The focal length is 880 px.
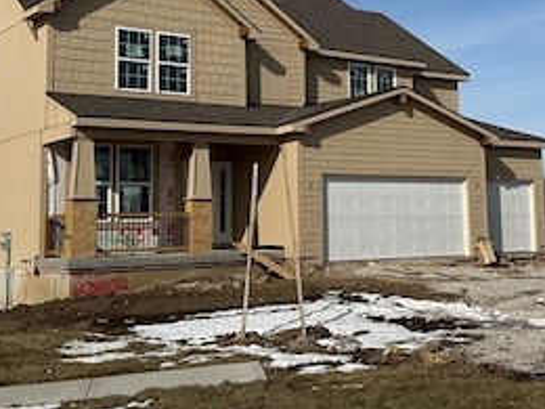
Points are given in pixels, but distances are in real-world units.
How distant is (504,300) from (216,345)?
6.58 meters

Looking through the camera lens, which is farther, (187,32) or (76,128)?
(187,32)

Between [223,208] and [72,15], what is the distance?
6426mm

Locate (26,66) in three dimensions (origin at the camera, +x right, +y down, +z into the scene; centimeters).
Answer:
(-587, -336, 2182)

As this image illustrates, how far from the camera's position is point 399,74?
2849 centimetres

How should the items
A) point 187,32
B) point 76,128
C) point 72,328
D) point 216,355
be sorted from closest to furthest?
1. point 216,355
2. point 72,328
3. point 76,128
4. point 187,32

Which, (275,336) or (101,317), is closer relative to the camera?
(275,336)

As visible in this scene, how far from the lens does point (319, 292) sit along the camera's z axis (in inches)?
711

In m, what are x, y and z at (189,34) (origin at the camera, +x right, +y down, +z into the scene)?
(-2.11, -4.38, 22.78)

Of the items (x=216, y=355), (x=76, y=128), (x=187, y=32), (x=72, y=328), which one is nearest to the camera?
(x=216, y=355)

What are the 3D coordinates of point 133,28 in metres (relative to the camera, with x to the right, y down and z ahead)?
(-3.41, -4.36, 21.97)

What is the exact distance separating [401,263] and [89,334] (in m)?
10.4

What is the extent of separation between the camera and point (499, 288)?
18408 millimetres

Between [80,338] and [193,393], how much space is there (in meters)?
5.25

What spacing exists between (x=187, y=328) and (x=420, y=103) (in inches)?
452

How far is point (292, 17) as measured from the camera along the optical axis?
26085 mm

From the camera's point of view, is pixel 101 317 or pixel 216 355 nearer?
pixel 216 355

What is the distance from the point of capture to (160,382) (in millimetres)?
10085

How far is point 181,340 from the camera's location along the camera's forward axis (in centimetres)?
1325

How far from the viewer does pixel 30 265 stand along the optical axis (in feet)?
67.7

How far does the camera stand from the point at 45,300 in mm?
19907

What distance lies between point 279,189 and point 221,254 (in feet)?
9.16

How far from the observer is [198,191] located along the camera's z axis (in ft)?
68.2
